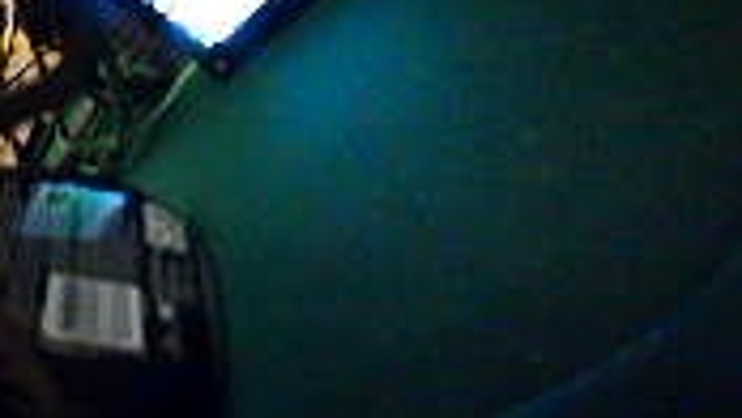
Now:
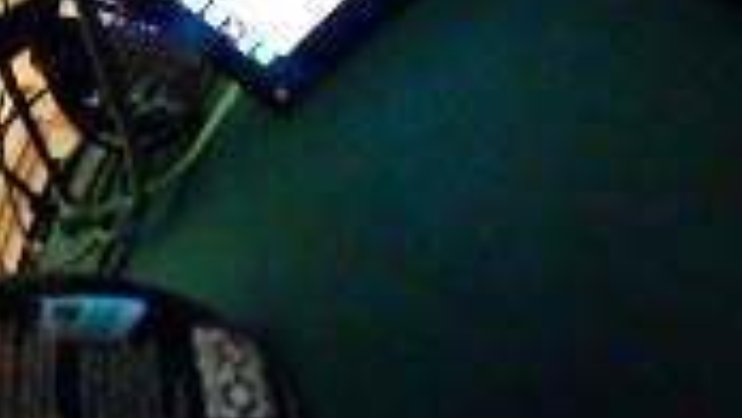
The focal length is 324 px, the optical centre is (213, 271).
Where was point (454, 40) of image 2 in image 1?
[323, 28]
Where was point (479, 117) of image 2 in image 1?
[319, 74]
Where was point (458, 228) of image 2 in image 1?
[292, 133]
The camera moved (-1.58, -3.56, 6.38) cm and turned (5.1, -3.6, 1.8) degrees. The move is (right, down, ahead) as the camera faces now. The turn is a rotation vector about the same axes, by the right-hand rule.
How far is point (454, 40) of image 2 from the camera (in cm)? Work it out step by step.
In image 1: (323, 28)
Lens distortion: too large to triangulate
Estimated depth ≈ 6.7 cm
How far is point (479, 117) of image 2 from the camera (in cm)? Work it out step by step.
In image 1: (319, 74)
Lens distortion: too large to triangulate
Estimated depth ≈ 5.9 cm
